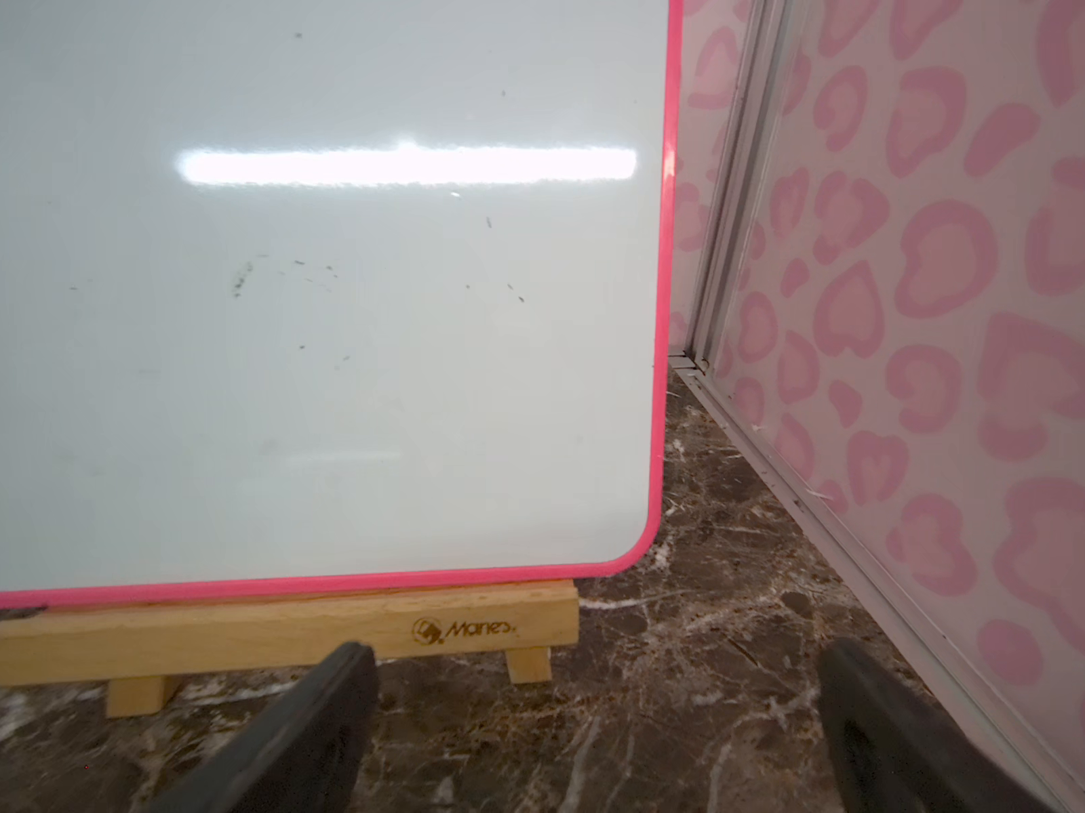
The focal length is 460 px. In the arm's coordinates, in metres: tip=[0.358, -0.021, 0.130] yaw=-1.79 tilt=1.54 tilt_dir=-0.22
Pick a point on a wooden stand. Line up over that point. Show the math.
Wooden stand: at (281, 631)
Spot straight below the gripper: below the image
Error right in the image ≈ -0.105 m
Error up in the image ≈ 0.045 m
Image right, in the arm's axes = (cos(yaw), sin(yaw)) = (cos(-1.79), sin(-1.79)) = (-0.217, -0.976)
Image up, in the arm's axes = (-sin(yaw), cos(yaw)) = (0.976, -0.217)
Move = error right · image right + error up · image up = -0.105 · (-0.217, -0.976) + 0.045 · (0.976, -0.217) = (0.067, 0.093) m
Goal = tip + move = (0.358, -0.021) + (0.067, 0.093) = (0.425, 0.072) m
Length of the move = √(0.067² + 0.093²) = 0.115 m
Lined up before the move (within 0.02 m)? 0.115 ≥ 0.02, so no
